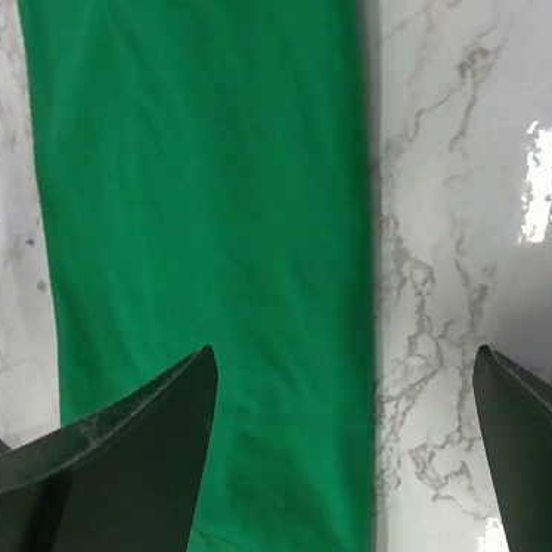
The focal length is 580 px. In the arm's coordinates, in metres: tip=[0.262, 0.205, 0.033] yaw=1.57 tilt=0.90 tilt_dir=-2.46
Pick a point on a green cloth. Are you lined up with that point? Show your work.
Green cloth: pixel (197, 65)
Going straight down, the gripper lands at: (400, 341)
Offset right in the image ≈ -0.076 m
Offset up in the image ≈ 0.083 m
Image right, in the arm's axes = (cos(yaw), sin(yaw)) = (cos(1.57), sin(1.57)) = (0.001, 1.000)
Image up, in the arm's axes = (-sin(yaw), cos(yaw)) = (-1.000, 0.001)
Move = offset right · image right + offset up · image up = -0.076 · (0.001, 1.000) + 0.083 · (-1.000, 0.001) = (-0.083, -0.076) m
Target = tip + move = (0.262, 0.205) + (-0.083, -0.076) = (0.179, 0.129) m
Distance to move = √((-0.083)² + (-0.076)²) = 0.113 m
Lined up (within 0.02 m)? 0.113 ≥ 0.02, so no
